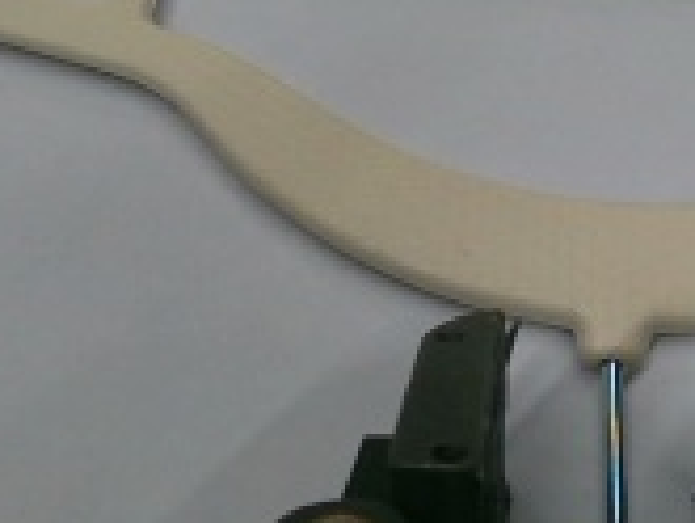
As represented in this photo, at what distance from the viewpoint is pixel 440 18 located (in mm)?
147

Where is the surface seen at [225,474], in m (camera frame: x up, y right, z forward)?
(-0.026, -0.014, 0.112)

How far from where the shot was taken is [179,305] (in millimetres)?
125

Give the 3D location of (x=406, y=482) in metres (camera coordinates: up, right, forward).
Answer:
(-0.017, 0.005, 0.070)

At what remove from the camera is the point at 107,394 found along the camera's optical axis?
120mm

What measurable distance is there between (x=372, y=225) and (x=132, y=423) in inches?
1.55

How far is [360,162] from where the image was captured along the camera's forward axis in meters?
0.131

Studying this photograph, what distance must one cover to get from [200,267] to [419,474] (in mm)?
65

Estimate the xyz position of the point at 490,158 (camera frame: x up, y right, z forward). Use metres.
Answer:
(0.015, 0.021, 0.132)

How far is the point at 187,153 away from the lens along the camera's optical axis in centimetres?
13.8

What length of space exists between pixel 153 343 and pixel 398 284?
32 millimetres

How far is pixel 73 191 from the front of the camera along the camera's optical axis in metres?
0.137

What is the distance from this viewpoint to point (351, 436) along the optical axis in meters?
0.112

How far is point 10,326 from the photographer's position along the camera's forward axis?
0.127 meters

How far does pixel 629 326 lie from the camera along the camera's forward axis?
0.367 ft

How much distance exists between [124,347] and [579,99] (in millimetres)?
73

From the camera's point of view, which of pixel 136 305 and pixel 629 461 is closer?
pixel 629 461

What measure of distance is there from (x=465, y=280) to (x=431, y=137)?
0.026 m

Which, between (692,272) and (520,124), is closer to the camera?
(692,272)

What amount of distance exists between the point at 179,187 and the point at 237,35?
0.095 feet
